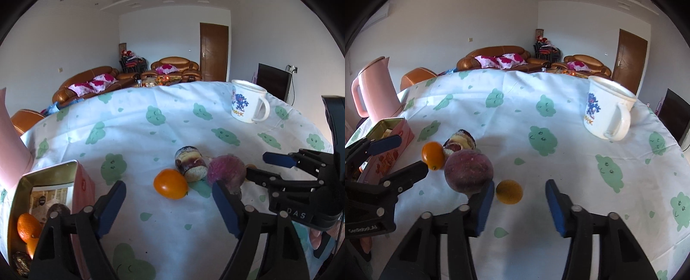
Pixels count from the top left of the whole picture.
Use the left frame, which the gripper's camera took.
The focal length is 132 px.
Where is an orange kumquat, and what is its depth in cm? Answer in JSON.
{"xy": [170, 183], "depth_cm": 14.0}
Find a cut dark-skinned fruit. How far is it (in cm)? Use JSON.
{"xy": [191, 164], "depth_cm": 15.7}
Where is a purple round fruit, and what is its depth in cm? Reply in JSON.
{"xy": [226, 173], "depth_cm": 13.0}
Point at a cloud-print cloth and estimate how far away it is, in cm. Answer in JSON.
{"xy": [164, 120], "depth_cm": 30.2}
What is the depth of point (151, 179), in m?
0.178
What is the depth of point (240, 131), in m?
0.267
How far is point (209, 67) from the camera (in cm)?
337.4
